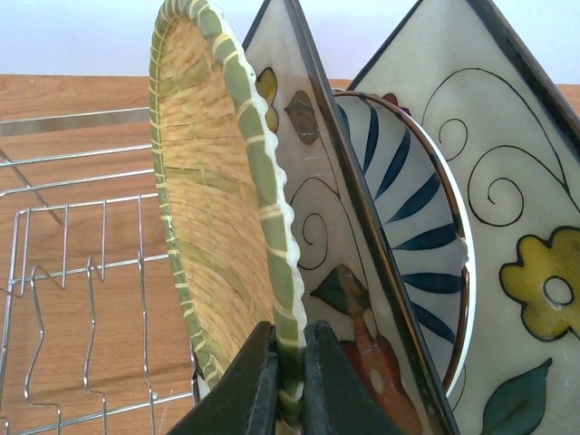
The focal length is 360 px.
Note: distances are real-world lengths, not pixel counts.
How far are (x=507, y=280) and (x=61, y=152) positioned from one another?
396mm

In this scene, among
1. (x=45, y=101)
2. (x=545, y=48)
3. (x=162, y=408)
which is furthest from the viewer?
(x=545, y=48)

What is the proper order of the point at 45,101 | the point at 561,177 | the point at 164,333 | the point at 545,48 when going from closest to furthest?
1. the point at 561,177
2. the point at 164,333
3. the point at 45,101
4. the point at 545,48

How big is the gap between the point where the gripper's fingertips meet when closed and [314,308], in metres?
0.049

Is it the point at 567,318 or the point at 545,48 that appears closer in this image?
the point at 567,318

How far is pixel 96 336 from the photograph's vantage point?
0.287m

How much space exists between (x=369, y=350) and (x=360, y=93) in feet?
0.435

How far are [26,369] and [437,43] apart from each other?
14.16 inches

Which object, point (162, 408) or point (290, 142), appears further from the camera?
point (162, 408)

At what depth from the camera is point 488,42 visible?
15.4 centimetres

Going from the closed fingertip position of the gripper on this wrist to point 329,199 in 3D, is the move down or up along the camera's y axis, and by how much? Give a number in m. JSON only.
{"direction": "up", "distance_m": 0.038}

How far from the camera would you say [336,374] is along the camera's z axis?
6.6 cm

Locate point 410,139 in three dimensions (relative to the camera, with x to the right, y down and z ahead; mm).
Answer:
(56, -36, 165)

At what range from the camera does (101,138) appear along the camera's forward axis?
36.8 centimetres

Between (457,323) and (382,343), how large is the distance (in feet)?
0.177

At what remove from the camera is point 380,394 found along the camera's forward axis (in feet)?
0.354

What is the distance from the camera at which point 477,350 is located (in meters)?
0.163

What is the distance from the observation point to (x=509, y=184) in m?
0.153

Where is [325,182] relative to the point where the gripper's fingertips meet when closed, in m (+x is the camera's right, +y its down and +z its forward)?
(0.012, -0.045, 0.034)

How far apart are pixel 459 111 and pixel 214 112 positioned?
0.391 feet

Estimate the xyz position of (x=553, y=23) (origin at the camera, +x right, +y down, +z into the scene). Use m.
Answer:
(0.298, -0.218, 0.397)

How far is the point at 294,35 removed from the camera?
0.481 ft

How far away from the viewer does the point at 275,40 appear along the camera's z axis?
16.5 centimetres

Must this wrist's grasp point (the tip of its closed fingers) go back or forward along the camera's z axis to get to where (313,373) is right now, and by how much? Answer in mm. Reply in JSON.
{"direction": "back", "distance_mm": 25}

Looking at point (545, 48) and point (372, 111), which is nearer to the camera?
point (372, 111)

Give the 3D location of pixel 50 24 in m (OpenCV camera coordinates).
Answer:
(-0.240, -0.191, 0.351)

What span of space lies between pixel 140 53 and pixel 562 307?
429mm
